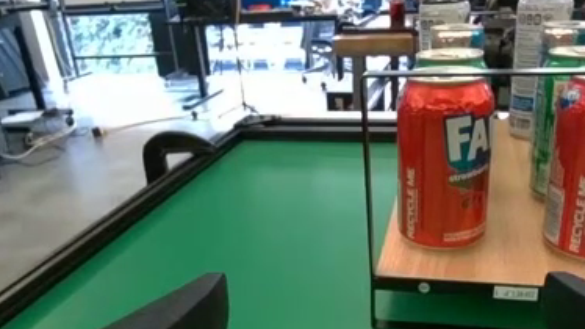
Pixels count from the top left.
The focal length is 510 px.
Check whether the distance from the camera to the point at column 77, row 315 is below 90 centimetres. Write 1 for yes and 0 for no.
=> 1
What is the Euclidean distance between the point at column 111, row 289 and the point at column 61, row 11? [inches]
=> Roughly 158.0 inches in a straight line.
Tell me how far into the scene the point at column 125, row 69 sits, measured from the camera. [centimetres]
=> Its depth is about 449.1 centimetres.
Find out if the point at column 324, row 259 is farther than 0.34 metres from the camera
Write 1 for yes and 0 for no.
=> 1
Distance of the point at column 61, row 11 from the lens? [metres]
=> About 3.948 metres.
